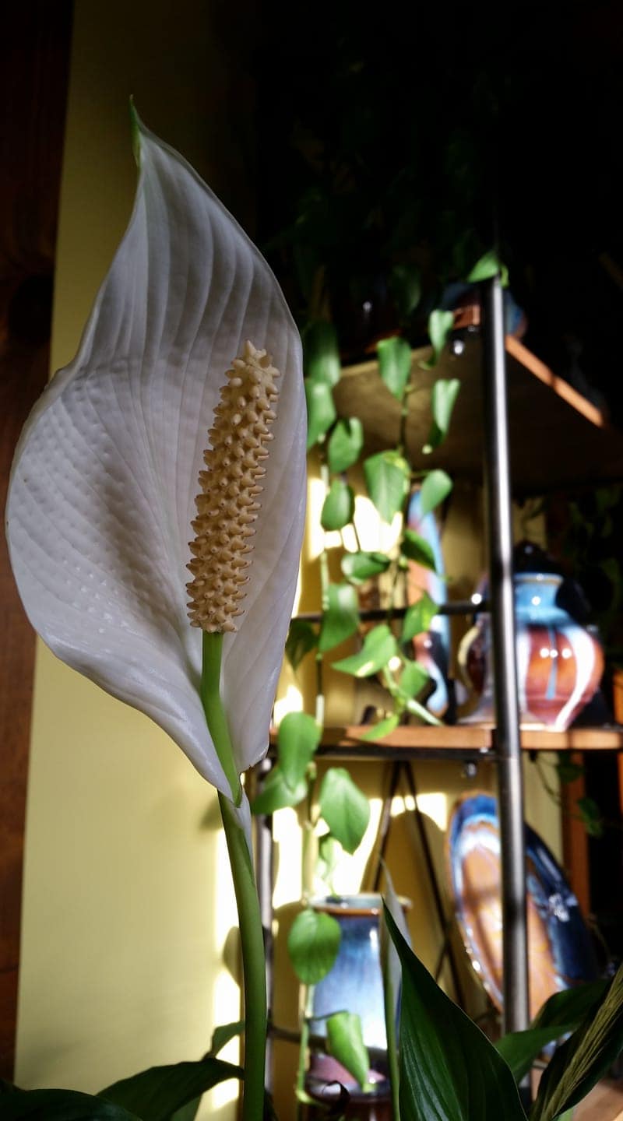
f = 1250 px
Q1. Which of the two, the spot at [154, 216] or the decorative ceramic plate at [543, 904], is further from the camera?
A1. the decorative ceramic plate at [543, 904]

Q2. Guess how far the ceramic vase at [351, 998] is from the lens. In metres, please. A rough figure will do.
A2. 1.21 metres

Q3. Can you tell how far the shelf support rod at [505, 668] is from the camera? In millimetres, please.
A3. 1181 millimetres

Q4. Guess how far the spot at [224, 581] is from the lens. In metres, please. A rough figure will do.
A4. 0.67 metres

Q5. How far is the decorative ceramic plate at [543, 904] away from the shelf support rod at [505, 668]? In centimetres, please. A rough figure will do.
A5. 46 centimetres

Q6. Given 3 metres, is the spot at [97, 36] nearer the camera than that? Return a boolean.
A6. true

